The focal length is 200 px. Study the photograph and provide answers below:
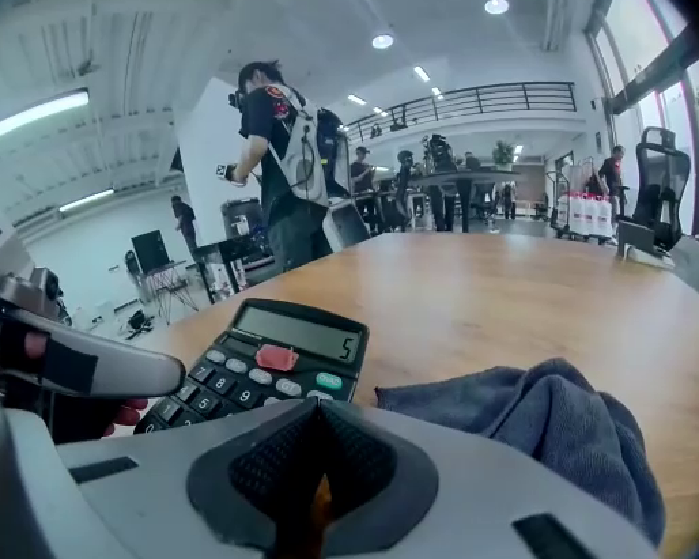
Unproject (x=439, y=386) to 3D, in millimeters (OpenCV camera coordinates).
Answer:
(66, 75, 131)

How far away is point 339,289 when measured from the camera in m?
0.35

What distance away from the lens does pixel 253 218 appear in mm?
2742

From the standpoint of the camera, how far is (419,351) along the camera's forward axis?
17.9cm

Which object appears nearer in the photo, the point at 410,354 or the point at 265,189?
the point at 410,354

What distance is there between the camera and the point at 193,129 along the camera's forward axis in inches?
81.30

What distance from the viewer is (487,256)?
0.42 meters

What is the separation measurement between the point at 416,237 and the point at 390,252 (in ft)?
0.71

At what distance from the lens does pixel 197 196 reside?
228.9 cm

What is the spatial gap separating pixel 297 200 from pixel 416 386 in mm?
876

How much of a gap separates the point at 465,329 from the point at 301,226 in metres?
0.82

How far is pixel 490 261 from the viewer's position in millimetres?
390

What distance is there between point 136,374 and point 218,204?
126.15 inches

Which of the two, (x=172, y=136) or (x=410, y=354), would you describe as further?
(x=172, y=136)

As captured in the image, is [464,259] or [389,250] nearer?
[464,259]

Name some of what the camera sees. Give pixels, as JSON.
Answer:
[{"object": "calculator", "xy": [264, 362]}]

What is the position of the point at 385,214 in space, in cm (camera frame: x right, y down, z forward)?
(42.8, -76.6, 239.2)

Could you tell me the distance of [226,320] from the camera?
0.950 feet
